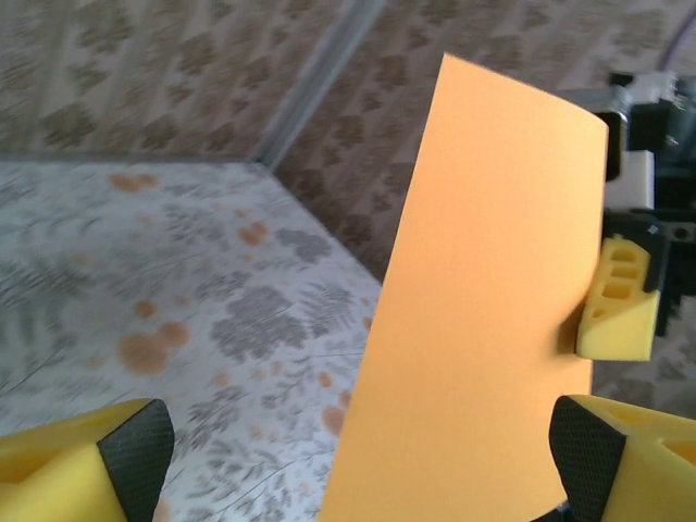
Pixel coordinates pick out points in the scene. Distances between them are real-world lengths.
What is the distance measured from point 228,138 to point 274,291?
1.203 ft

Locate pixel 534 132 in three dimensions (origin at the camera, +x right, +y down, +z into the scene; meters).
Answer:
(0.064, -0.045, 0.148)

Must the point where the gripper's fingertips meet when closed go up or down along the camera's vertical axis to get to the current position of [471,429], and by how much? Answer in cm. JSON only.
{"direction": "down", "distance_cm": 3.5}

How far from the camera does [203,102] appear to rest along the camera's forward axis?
2.218 ft

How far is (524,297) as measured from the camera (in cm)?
16.9

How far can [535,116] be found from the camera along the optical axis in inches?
5.74

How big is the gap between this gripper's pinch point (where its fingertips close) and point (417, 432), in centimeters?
8.0

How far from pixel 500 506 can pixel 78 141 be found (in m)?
0.618

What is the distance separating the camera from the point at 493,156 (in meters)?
0.142

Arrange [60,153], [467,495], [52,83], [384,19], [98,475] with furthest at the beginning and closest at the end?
1. [384,19]
2. [60,153]
3. [52,83]
4. [467,495]
5. [98,475]

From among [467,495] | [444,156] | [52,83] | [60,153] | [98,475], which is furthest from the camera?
[60,153]

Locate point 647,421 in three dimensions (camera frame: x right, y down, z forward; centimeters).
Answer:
(5.2, 2.8, 7.4)

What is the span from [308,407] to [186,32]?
1.651ft

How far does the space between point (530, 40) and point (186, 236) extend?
61.6 centimetres

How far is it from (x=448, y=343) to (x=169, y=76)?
1.935 ft

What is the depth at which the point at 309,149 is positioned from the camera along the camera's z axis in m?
0.889

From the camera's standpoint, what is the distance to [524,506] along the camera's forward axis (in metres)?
0.197

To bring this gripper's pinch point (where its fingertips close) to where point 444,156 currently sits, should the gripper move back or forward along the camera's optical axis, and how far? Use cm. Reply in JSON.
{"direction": "forward", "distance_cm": 4.2}

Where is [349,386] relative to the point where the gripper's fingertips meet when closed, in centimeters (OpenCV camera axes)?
(-0.4, 12.4, 44.4)

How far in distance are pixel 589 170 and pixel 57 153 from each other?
58.5cm

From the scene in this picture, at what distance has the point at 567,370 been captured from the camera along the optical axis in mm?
186

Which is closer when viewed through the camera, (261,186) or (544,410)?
(544,410)

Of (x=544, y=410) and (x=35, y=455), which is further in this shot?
(x=544, y=410)

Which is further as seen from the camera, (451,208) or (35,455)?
(451,208)

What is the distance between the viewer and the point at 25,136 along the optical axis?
49.1cm

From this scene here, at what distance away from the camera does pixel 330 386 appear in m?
0.515

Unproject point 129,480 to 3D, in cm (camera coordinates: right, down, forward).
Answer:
(-4.1, 4.1, 7.8)
